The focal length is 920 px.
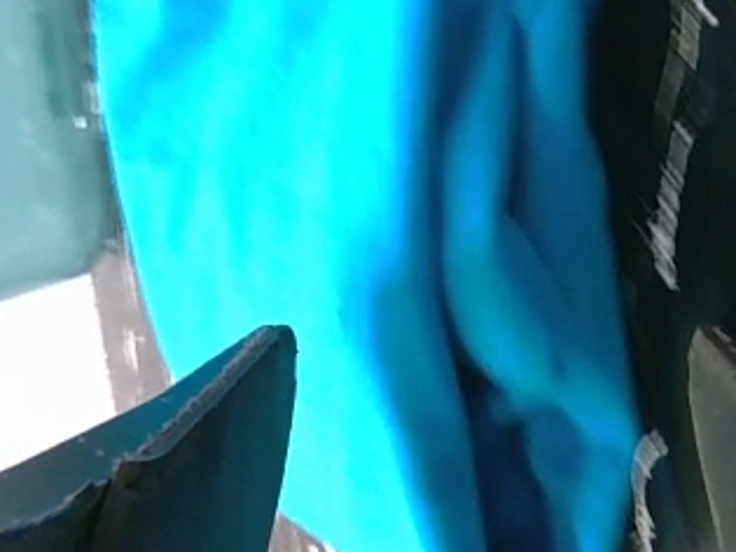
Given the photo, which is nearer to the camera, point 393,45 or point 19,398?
point 393,45

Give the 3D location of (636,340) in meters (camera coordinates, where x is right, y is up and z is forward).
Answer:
(0.049, -0.012, 0.163)

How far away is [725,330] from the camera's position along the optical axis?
14.2cm

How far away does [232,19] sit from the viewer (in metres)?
0.19

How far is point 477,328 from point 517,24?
0.05 meters

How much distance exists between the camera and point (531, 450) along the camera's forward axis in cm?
16.6

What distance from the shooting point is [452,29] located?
0.467ft

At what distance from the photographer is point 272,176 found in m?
0.18

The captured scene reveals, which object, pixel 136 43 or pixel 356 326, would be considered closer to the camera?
pixel 356 326

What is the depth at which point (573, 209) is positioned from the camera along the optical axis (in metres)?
0.15

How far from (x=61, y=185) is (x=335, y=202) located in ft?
1.66

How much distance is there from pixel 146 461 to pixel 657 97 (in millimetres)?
99

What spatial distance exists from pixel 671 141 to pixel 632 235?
2.0 centimetres

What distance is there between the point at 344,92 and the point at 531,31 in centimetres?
3.4

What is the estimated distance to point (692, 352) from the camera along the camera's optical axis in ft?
0.48

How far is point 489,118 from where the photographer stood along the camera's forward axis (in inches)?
5.62

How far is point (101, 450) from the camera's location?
0.10 meters

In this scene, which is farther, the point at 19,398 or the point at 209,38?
the point at 19,398

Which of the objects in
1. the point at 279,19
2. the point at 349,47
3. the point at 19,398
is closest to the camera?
the point at 349,47

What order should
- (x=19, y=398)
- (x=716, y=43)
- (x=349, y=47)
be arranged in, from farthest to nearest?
(x=19, y=398) → (x=349, y=47) → (x=716, y=43)

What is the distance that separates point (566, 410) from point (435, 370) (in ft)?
0.08

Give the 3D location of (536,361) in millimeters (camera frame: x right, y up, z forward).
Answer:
(28, -14, 151)

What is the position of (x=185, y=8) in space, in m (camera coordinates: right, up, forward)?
(-0.039, 0.058, 0.201)
